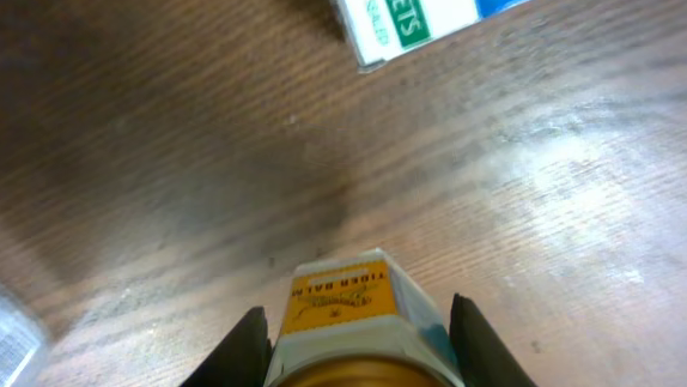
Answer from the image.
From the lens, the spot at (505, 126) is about 11.2 centimetres away.
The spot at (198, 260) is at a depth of 12.7 centimetres.
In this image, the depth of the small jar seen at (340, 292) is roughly 8.6 centimetres.
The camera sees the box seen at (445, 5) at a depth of 6.7 centimetres.
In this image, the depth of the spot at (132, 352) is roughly 14.5 centimetres.
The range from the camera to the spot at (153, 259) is 12.6 centimetres.
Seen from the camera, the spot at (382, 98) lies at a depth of 10.6 centimetres.
